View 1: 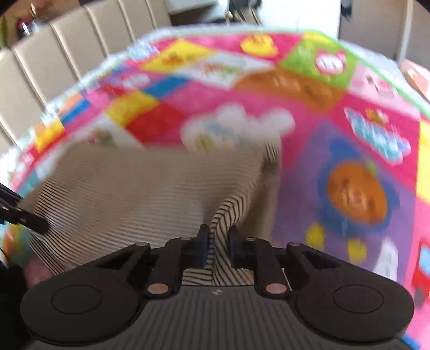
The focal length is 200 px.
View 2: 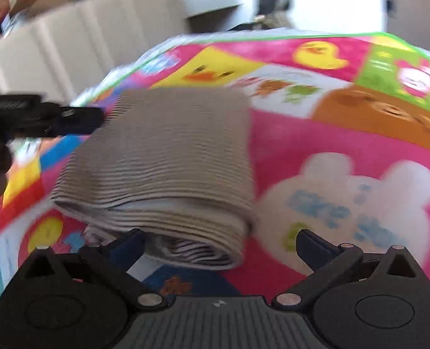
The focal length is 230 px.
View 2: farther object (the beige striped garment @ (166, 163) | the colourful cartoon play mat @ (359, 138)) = the colourful cartoon play mat
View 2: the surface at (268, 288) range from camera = 0.14 meters
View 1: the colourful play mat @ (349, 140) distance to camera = 0.24 meters
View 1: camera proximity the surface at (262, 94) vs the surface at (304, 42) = the surface at (262, 94)
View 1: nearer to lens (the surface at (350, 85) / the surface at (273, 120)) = the surface at (273, 120)
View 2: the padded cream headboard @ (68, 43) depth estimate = 0.56 meters
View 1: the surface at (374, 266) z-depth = 0.15 meters
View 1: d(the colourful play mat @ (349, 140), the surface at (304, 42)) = 0.44 meters
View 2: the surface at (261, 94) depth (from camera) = 0.33 meters
